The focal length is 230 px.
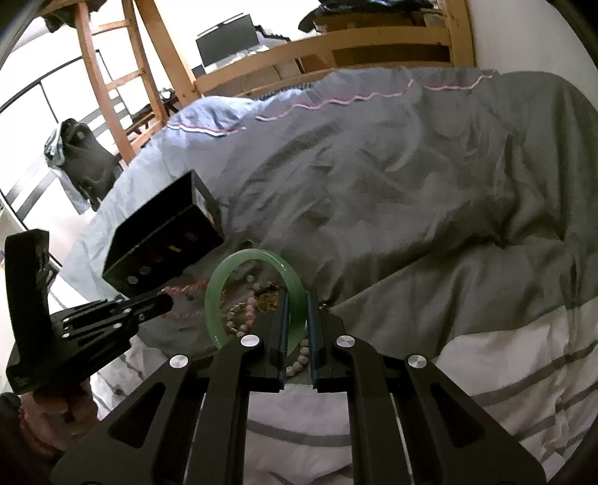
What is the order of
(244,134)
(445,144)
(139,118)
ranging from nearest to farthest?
(445,144) < (244,134) < (139,118)

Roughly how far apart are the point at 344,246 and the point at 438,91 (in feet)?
1.422

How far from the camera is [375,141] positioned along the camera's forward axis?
27.2 centimetres

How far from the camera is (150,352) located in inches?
6.89

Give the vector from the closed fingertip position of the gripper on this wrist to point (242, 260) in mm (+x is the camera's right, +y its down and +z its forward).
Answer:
(-38, -25, 16)

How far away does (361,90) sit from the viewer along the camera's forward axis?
1.395 ft

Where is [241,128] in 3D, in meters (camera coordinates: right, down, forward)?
(-0.141, -0.277, 0.506)

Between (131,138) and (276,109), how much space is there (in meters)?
2.183

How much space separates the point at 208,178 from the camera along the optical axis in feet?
1.273

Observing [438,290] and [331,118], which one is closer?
[438,290]

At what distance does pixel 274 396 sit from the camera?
15.5 centimetres

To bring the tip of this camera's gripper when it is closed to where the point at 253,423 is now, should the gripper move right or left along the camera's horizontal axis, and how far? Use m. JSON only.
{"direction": "left", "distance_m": 0.033}

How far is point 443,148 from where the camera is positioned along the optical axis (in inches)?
8.61

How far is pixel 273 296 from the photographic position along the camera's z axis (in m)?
0.216

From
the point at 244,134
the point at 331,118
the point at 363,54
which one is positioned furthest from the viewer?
the point at 363,54

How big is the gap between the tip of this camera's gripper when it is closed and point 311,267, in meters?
0.086

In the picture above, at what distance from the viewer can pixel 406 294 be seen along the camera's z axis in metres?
0.163

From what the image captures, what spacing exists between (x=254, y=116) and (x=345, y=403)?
59.8cm

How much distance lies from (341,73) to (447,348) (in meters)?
0.632

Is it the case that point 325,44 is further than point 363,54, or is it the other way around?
point 363,54

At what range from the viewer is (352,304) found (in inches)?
7.09

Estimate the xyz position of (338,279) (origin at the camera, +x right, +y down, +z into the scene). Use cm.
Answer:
(3.4, 3.3, 19.8)

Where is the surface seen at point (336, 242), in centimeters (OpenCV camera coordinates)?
(3.5, 0.0, 21.4)

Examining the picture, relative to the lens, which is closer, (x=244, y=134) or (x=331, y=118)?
(x=331, y=118)

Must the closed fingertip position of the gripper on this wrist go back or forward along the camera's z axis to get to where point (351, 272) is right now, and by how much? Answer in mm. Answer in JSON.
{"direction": "forward", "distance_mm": 65}

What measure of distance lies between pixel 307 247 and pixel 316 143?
0.675 feet

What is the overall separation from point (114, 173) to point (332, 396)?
1.655m
